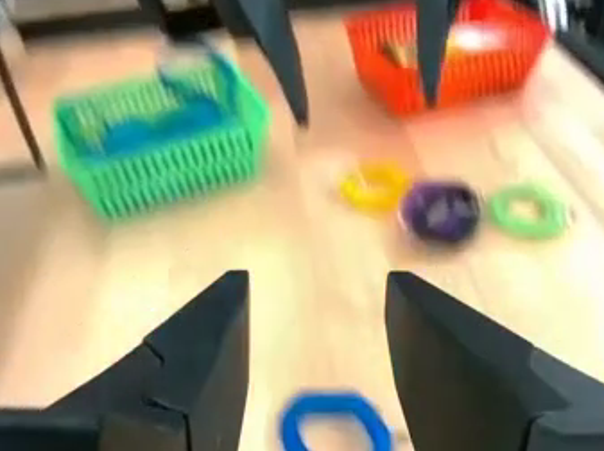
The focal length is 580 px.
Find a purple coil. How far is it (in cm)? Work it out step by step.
Location: (440, 204)
Edges: (402, 213), (479, 213)
Size in the image = 479 - 402 = 77 px
Real size: about 5.2 cm
Distance from the camera = focal length * real size / size in the image = 580 * 5.2 / 77 = 39.2 cm
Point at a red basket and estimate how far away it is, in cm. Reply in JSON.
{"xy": [488, 72], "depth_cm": 52.5}
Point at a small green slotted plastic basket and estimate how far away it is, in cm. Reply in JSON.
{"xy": [169, 172], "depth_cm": 44.4}
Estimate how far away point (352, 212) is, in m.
0.443
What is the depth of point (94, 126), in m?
0.495
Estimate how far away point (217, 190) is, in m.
0.477
